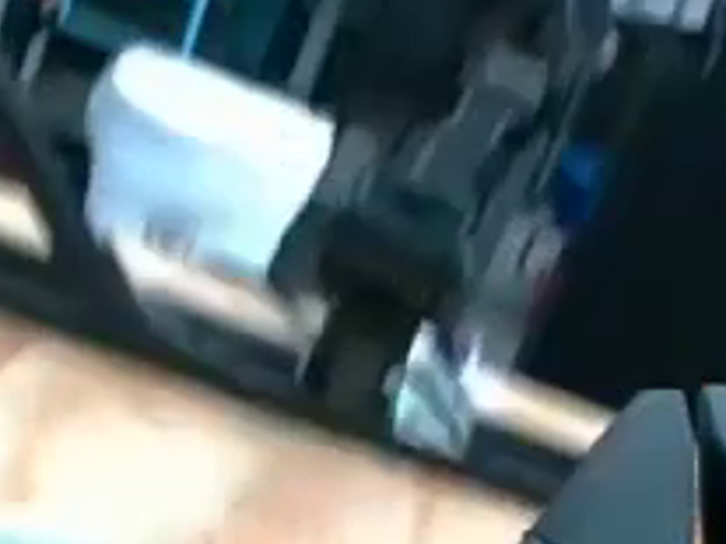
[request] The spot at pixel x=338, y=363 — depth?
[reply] The depth is 68.6 cm.
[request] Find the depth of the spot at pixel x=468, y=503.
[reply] 68.7 cm, roughly.
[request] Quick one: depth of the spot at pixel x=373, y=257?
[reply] 65.3 cm.
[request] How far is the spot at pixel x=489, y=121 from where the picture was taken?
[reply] Roughly 62.8 cm from the viewpoint.
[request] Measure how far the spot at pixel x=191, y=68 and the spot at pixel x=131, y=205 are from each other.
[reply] Just about 52.6 cm.
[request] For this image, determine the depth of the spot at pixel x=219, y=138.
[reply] About 211.3 cm.
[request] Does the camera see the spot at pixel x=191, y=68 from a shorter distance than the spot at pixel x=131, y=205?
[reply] no
